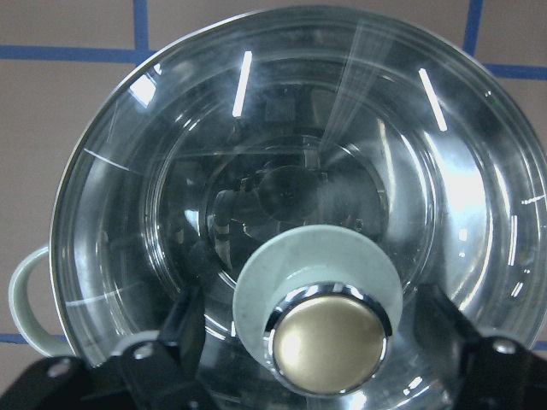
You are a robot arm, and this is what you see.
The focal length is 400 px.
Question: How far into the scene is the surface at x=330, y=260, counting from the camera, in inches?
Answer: Roughly 5.7 in from the viewpoint.

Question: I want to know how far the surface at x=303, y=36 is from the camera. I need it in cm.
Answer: 17.9 cm, roughly.

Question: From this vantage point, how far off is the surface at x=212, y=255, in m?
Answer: 0.296 m.

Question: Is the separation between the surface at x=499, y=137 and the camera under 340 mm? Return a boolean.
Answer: true

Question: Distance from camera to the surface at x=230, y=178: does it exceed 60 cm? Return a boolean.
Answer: false

